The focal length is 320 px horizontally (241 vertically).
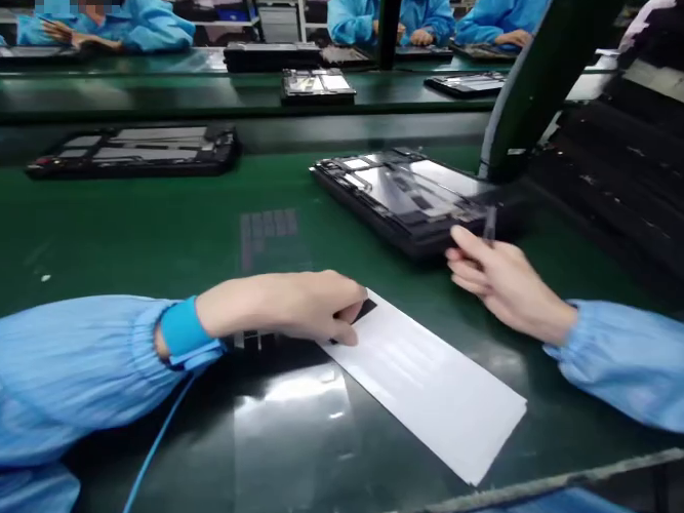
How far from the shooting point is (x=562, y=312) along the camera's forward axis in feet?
0.761

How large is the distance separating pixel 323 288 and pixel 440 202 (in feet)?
0.588

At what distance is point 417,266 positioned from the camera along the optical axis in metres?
0.319

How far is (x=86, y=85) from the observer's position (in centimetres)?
104.5

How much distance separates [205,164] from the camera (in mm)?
436

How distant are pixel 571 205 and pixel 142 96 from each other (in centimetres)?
143.0

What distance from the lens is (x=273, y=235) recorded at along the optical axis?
35.7 centimetres

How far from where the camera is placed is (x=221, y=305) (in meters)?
0.190

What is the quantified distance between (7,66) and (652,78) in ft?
4.908

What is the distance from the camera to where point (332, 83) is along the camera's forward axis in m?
0.670

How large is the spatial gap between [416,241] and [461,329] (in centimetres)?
11.5

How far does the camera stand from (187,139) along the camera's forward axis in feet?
1.590

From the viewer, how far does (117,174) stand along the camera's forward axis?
0.415 meters

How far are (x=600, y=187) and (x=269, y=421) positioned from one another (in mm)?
394

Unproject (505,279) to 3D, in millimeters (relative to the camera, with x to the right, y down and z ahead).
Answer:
(127, 23, 247)

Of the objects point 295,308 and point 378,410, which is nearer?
point 295,308

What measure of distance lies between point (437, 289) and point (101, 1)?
1423 mm

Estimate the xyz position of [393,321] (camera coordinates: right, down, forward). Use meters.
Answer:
(0.044, 0.070, 0.281)

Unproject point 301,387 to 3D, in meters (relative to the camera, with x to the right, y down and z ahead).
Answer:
(-0.027, 0.120, 0.250)
